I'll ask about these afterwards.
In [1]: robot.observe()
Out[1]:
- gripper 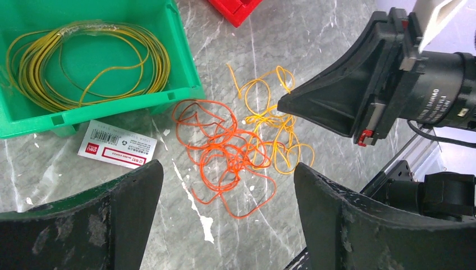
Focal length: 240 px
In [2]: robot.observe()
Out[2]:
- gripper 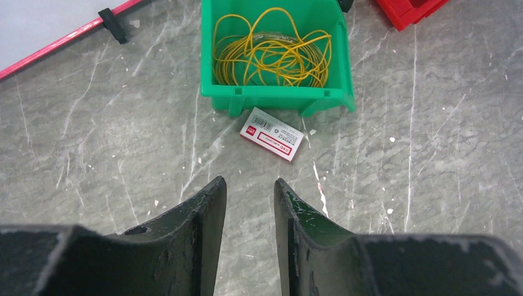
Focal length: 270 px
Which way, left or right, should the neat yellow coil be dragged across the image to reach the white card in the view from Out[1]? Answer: right
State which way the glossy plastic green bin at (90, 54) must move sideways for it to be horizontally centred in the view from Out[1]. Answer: right
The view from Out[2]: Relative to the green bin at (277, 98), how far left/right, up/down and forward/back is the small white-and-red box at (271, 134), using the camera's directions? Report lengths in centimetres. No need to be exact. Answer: 0 centimeters to the left, 4 centimeters down, 3 centimeters forward
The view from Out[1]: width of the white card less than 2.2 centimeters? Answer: no
